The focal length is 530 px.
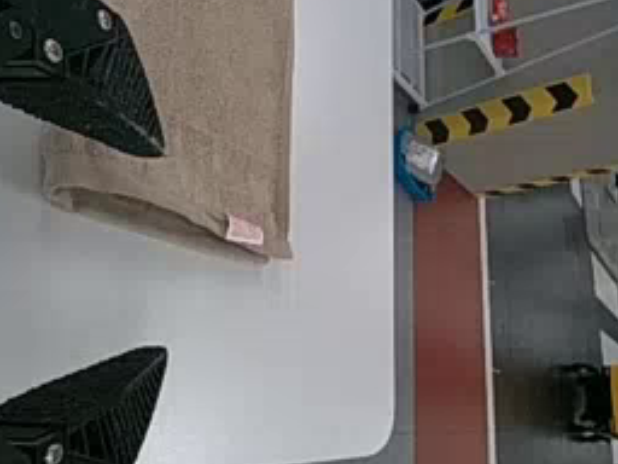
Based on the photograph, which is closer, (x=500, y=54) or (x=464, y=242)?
(x=500, y=54)

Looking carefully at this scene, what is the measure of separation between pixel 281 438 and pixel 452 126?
225.1 cm

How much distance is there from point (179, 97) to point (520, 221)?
12.889 feet

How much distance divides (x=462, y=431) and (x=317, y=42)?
2.44 m

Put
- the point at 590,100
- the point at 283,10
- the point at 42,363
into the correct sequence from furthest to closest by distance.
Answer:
the point at 590,100
the point at 283,10
the point at 42,363

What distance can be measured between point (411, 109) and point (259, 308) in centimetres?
230.1

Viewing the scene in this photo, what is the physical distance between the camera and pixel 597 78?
2002 millimetres

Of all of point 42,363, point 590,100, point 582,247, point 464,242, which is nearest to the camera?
point 42,363

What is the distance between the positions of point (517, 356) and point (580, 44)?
207.4cm

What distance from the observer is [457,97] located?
2380 millimetres

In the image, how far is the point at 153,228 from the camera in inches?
11.82

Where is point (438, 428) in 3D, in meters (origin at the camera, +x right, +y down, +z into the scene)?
(0.584, 0.888, 2.287)

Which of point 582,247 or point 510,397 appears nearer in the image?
point 510,397

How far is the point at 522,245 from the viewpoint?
12.532ft

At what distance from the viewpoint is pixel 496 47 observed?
210.0 centimetres

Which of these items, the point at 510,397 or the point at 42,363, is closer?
the point at 42,363

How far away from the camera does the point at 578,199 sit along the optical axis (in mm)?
6001

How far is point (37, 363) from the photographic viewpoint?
24.3 cm

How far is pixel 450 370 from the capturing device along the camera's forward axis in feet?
8.11

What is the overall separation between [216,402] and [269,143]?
17.9cm

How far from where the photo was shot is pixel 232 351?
0.33 meters

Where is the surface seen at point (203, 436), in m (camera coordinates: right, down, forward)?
(-0.060, 0.118, 0.305)

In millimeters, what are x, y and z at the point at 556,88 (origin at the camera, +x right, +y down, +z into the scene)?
(1024, -595, 2093)
